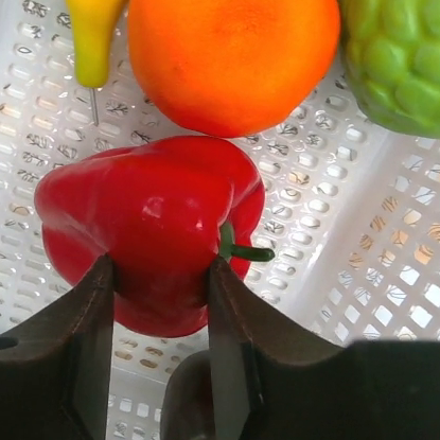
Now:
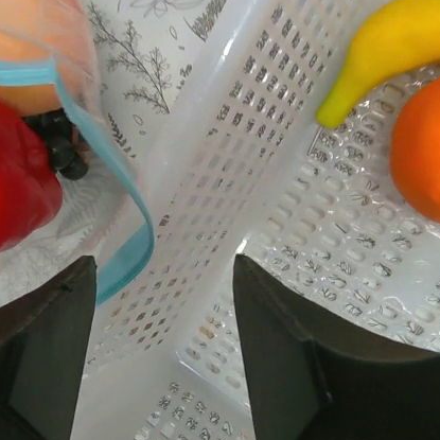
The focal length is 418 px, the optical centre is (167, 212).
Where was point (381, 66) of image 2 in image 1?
out of view
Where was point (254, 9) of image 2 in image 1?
out of view
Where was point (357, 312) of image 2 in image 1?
hidden
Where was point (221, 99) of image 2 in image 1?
out of view
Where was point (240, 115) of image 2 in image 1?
out of view
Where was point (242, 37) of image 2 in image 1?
out of view
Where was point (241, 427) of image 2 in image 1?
hidden
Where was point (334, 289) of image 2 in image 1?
hidden
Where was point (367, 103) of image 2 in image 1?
out of view
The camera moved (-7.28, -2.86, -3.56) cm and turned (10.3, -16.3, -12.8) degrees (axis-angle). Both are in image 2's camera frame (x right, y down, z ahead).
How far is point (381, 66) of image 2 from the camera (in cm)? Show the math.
Match in image 1: out of view, so can't triangulate
Depth by eye ≈ 19.8 cm
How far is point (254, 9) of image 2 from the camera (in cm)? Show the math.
Match in image 1: out of view, so can't triangulate
Depth by eye ≈ 14.7 cm
